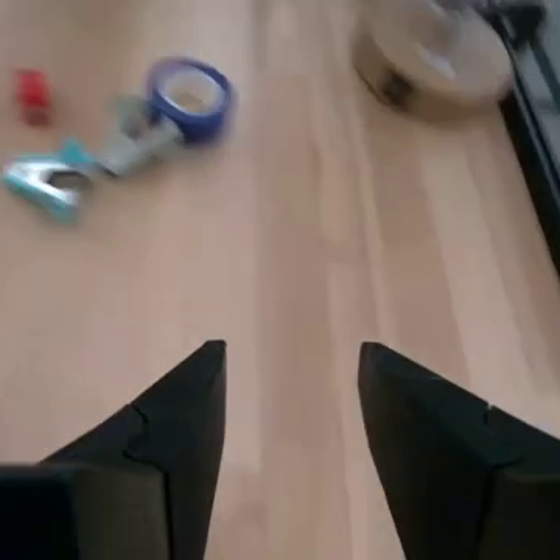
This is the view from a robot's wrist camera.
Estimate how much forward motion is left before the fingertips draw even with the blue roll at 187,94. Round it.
About 28 cm.
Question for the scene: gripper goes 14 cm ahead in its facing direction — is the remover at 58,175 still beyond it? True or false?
true
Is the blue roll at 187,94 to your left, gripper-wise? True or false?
true
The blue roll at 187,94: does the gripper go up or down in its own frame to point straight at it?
Up.
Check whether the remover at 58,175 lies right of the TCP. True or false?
false
